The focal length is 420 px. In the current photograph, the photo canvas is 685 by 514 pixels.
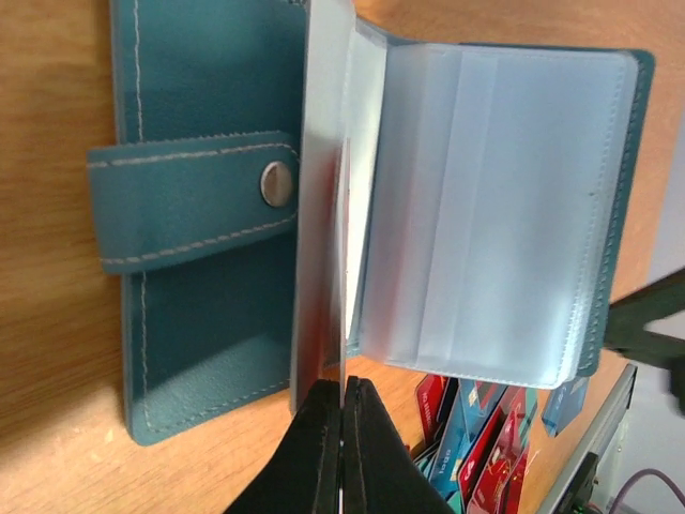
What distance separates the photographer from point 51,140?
2.91 inches

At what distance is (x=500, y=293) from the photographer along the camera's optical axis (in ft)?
0.38

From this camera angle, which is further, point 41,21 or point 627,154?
point 627,154

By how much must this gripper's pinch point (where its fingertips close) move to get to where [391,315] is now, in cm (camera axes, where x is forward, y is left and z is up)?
(2.7, -1.4, 1.6)

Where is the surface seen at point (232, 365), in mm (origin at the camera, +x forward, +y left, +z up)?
(106, 27, -28)

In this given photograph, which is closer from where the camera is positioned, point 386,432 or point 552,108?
point 386,432

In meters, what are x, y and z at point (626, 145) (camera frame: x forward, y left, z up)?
(0.104, -0.072, 0.027)

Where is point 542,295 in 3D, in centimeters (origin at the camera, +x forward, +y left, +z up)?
(11.2, -5.4, -1.1)

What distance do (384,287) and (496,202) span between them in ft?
0.13

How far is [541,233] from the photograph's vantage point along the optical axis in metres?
0.11

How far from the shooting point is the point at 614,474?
0.71m

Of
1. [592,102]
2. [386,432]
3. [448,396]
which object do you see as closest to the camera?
[386,432]

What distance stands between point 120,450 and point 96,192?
0.199ft

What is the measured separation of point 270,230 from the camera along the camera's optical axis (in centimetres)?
8.8

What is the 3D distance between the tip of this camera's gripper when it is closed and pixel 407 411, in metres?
0.10

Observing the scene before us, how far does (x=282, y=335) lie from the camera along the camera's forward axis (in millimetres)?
112

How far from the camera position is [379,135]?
4.35 inches

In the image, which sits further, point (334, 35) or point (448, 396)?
point (448, 396)

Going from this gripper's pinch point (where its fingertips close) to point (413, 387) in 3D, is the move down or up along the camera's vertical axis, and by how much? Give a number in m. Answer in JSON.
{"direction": "down", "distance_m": 0.024}

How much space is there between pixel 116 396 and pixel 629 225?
0.48 m

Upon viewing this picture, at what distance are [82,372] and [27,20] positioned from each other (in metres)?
0.07

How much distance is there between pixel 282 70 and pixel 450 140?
4.6 cm

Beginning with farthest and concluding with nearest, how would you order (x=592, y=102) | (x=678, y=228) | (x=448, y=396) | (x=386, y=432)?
(x=678, y=228) → (x=448, y=396) → (x=592, y=102) → (x=386, y=432)

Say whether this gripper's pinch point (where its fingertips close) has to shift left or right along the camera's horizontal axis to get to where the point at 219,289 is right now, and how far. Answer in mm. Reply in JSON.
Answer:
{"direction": "left", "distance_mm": 28}

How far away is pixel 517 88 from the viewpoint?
0.340 ft

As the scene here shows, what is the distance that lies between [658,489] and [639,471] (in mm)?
35

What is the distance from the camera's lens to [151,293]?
0.09 m
